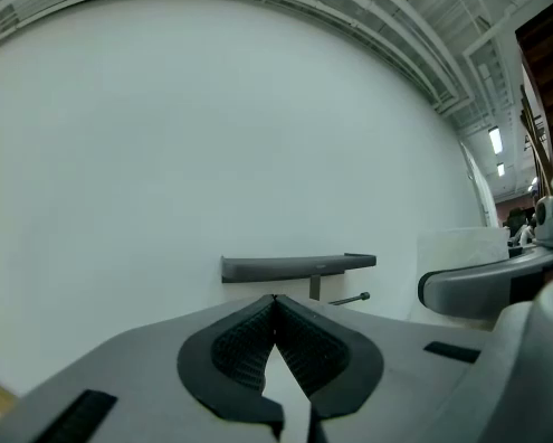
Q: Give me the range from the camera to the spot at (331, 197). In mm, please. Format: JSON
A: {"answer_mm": 433}
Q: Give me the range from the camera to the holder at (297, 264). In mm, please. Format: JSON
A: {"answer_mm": 248}
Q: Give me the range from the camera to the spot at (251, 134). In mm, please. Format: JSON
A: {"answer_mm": 386}
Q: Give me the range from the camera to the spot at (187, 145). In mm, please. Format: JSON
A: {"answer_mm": 325}
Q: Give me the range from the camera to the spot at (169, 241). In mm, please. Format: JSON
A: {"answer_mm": 283}
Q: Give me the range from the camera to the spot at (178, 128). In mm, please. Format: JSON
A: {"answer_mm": 323}
